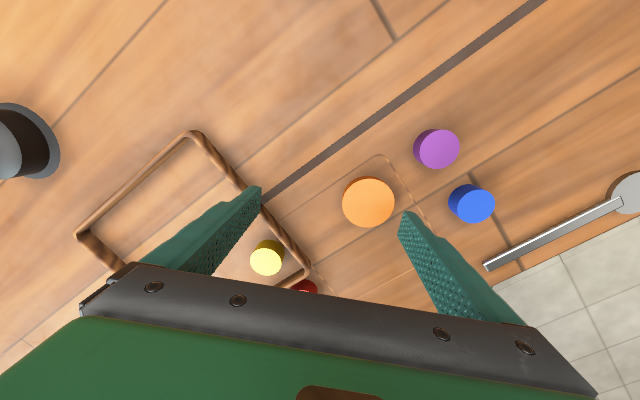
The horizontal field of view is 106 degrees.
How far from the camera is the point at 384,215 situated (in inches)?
8.91

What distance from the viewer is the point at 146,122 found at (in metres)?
0.22

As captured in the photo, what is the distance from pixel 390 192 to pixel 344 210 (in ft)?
0.15

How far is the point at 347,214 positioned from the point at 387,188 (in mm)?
44

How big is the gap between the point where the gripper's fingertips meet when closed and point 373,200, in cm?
4.4

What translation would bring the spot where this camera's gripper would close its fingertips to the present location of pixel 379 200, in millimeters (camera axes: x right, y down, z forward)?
(46, -9, 14)

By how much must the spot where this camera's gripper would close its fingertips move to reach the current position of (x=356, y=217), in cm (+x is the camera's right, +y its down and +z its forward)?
(2.5, 0.7, 2.0)

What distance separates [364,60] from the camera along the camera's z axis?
19.6cm

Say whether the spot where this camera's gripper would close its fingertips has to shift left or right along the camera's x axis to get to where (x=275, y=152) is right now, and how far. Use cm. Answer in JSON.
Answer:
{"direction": "left", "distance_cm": 5.0}

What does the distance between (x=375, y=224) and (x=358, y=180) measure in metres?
0.05

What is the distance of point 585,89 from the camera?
0.20m

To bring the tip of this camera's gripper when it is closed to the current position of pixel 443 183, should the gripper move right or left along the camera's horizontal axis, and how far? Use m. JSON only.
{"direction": "right", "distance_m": 0.107}

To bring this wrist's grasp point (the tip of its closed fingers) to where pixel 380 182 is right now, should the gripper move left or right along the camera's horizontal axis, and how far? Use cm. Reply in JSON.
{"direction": "right", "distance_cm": 4.5}

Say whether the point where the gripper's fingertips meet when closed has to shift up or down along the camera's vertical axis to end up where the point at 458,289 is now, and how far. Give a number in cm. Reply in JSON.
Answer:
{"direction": "down", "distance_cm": 3.2}

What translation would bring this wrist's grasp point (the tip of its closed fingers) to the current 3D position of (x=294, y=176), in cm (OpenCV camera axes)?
(-3.3, -3.2, 2.2)

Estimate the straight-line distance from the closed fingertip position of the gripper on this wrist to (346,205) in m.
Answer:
0.02

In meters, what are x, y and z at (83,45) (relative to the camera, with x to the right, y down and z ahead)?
(-0.198, -0.130, 0.202)

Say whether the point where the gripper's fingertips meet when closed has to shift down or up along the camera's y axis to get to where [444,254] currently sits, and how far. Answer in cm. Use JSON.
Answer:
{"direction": "down", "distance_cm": 2.1}

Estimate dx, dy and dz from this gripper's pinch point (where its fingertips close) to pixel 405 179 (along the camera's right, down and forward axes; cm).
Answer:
(7.1, -2.9, 1.9)

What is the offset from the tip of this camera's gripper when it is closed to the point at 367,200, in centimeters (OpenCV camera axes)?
(3.5, -0.9, 1.4)
